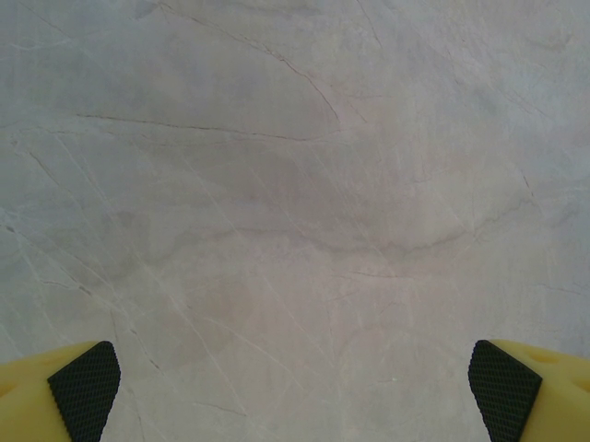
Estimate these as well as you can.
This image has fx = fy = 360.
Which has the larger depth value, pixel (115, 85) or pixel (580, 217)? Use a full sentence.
Checking pixel (115, 85) against pixel (580, 217), the farther from the camera turns out to be pixel (580, 217).
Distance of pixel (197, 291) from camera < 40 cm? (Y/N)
Y
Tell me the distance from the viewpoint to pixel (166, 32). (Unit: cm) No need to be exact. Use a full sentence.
The camera's distance to pixel (166, 32) comes out to 15 cm.
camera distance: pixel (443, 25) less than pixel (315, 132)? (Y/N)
N
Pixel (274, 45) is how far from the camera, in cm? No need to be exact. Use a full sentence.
In this image, the depth of pixel (274, 45) is roughly 17 cm.
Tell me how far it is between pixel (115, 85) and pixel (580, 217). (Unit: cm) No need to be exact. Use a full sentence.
Pixel (115, 85) and pixel (580, 217) sit about 34 cm from each other.
